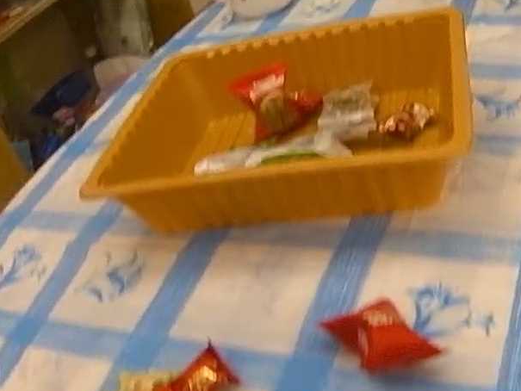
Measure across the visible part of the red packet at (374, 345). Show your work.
Physical span ≈ 3.3 cm
Edges: (358, 362), (402, 317)
Span in pixels = √((402 - 358)² + (362 - 317)²) = 63 px
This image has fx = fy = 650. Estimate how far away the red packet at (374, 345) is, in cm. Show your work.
Depth = focal length · physical span / span in pixels = 650 · 3.3 / 63 = 34.0 cm
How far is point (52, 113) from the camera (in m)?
1.274
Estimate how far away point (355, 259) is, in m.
0.418
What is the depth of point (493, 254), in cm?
39.4
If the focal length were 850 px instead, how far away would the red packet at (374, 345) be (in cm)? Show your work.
Depth = focal length · physical span / span in pixels = 850 · 3.3 / 63 = 44.5 cm
